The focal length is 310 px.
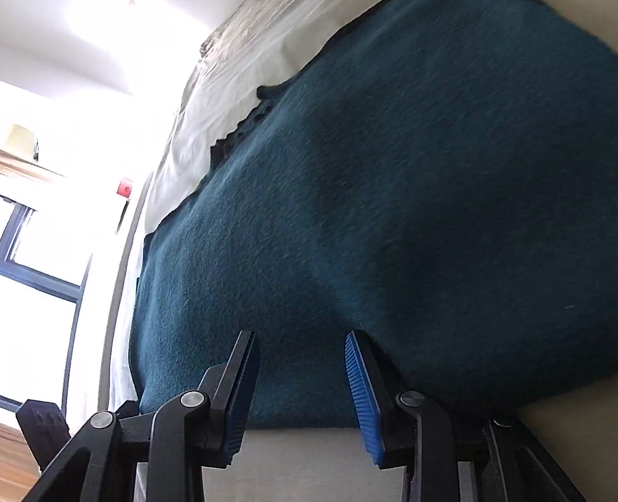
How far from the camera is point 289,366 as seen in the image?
0.136 metres

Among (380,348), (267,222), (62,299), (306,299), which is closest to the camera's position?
(380,348)

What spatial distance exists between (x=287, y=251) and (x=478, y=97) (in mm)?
110

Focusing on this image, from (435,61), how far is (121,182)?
105.60 inches

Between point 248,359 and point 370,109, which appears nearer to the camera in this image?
point 248,359

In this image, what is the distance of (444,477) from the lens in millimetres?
47

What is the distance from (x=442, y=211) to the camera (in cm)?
9.6

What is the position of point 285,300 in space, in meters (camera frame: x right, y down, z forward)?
(-0.011, 0.023, 0.146)

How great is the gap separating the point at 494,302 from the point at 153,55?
2269mm

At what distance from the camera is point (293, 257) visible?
0.489 ft

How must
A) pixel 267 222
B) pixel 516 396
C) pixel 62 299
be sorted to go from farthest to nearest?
1. pixel 62 299
2. pixel 267 222
3. pixel 516 396

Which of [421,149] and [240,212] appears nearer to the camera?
[421,149]

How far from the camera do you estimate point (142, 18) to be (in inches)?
50.80

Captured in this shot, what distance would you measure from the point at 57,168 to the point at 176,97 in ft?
3.947

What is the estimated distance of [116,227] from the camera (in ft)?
7.384

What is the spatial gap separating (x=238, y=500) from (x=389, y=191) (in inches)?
7.22

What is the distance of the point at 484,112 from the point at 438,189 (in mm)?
34

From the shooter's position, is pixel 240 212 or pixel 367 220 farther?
pixel 240 212

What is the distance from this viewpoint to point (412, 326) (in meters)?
0.096

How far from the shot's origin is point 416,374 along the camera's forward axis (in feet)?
0.294

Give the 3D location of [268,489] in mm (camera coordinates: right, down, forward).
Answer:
(-20, 121, 123)

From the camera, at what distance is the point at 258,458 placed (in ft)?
0.454

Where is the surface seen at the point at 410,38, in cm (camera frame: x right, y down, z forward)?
(5.4, -11.3, 13.1)
